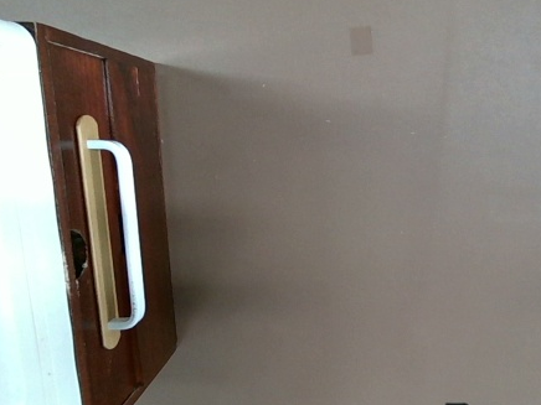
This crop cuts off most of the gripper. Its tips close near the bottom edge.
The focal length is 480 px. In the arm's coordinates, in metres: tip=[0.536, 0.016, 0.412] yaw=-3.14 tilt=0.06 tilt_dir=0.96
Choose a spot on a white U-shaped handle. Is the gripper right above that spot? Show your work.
White U-shaped handle: pixel (130, 229)
Where the gripper would land: (335, 204)
Offset right in the picture ≈ -0.174 m
Offset up in the picture ≈ 0.002 m
Picture right, in the arm's axes = (cos(yaw), sin(yaw)) = (cos(-3.14), sin(-3.14)) = (-1.000, -0.002)
Picture up, in the arm's axes = (-sin(yaw), cos(yaw)) = (0.002, -1.000)
Move = offset right × picture right + offset up × picture up = -0.174 × (-1.000, -0.002) + 0.002 × (0.002, -1.000) = (0.174, -0.002) m
New position = tip + move = (0.536, 0.016) + (0.174, -0.002) = (0.710, 0.014) m
Distance to move = √(0.174² + (-0.002)²) = 0.174 m
Lined up (within 0.02 m)? 0.174 ≥ 0.02, so no
